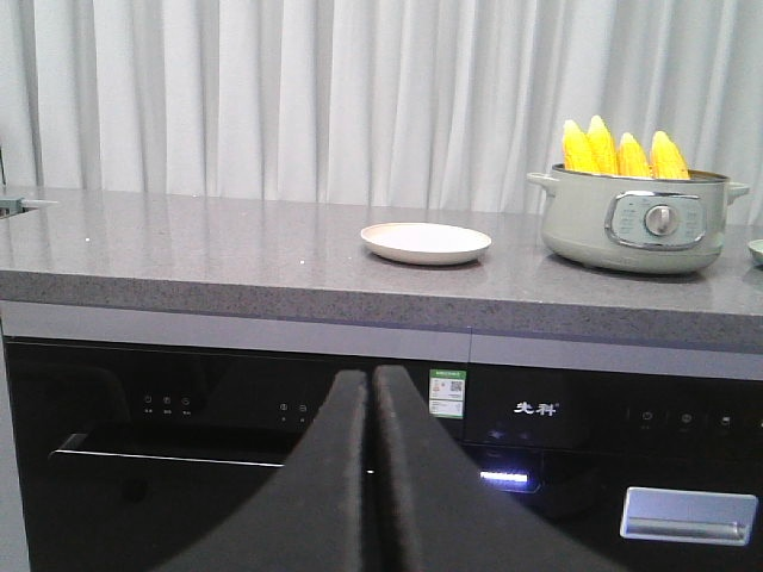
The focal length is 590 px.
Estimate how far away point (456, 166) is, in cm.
133.4
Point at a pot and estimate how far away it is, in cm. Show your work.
Location: (605, 221)
Edge pixels: (633, 271), (638, 178)
Size in the image = sqrt((638 - 633)**2 + (271 - 178)**2) = 93 px
Real size ~ 13.0 cm
Distance = focal length * real size / size in the image = 590 * 13.0 / 93 = 82.5 cm
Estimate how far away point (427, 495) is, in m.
0.07
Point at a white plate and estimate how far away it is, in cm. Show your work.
Location: (414, 243)
Edge pixels: (362, 240), (488, 247)
Size in the image = sqrt((488 - 362)**2 + (247 - 240)**2) = 126 px
Real size ~ 18.8 cm
Distance = focal length * real size / size in the image = 590 * 18.8 / 126 = 88.0 cm
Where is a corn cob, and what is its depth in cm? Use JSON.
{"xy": [669, 166], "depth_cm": 88.9}
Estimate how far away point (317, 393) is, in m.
0.76
